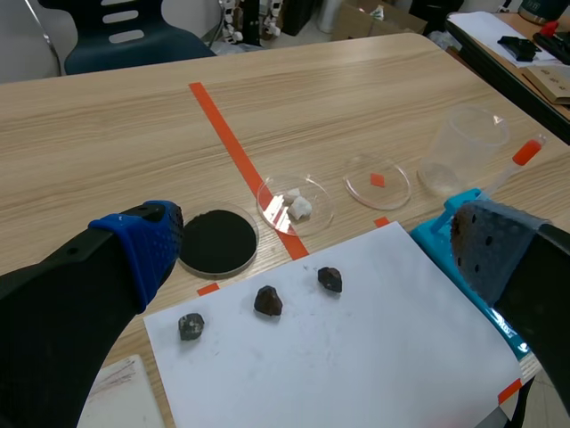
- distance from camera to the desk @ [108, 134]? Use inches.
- 17.1in
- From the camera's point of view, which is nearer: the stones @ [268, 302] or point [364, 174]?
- the stones @ [268, 302]
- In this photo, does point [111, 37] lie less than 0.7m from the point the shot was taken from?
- no
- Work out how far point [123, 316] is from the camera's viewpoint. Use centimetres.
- 8.9cm
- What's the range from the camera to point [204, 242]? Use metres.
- 0.362m
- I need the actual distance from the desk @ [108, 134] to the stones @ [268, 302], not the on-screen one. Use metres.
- 0.300m
